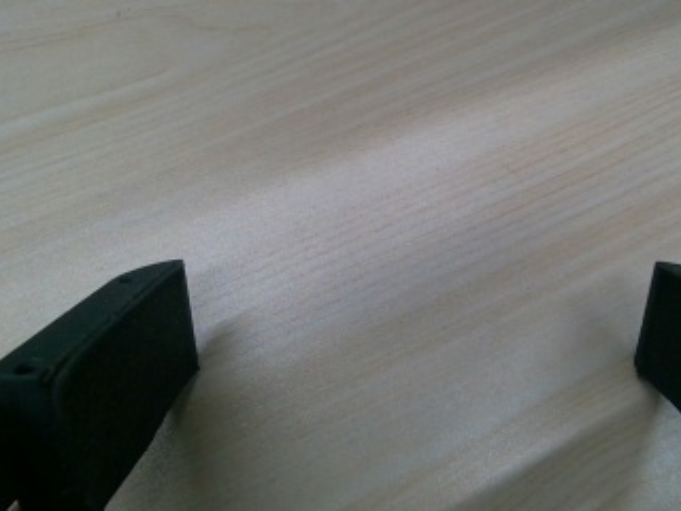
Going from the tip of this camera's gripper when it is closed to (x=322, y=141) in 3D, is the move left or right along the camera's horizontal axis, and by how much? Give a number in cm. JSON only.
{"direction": "left", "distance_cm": 2.3}

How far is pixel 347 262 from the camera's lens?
0.367ft

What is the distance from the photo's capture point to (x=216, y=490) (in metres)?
0.09

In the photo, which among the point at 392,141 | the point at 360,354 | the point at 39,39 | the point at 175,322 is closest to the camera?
the point at 175,322

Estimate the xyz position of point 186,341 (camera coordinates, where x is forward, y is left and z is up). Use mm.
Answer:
(88, 28, -16)

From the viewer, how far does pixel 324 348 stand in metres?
0.10

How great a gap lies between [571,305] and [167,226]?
0.10m

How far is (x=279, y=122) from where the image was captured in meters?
0.13

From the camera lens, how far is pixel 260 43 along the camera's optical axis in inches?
5.70

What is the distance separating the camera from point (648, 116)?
125 mm

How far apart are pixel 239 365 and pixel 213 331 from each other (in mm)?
10

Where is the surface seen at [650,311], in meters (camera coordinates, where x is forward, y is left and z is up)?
(0.081, -0.057, -0.010)

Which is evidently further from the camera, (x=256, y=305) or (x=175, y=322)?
(x=256, y=305)

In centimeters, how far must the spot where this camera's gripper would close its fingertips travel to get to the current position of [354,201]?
2.7

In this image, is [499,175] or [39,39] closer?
[499,175]

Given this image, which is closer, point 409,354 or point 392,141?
point 409,354

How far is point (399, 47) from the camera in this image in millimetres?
141

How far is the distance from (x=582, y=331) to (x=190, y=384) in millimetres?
88

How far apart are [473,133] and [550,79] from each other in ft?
0.10

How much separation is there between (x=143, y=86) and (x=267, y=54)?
37 millimetres

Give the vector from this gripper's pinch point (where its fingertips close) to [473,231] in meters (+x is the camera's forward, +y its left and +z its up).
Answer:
(0.001, -0.015, 0.014)

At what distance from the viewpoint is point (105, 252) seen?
0.386 ft

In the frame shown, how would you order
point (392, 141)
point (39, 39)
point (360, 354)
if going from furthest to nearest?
point (39, 39) → point (392, 141) → point (360, 354)

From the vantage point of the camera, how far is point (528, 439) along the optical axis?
9.3cm

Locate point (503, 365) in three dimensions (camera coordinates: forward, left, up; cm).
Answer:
(9.9, -3.6, -2.4)

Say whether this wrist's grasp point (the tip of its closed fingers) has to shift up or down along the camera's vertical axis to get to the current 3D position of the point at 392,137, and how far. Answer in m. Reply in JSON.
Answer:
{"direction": "up", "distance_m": 0.040}

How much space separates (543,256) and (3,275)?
131 mm
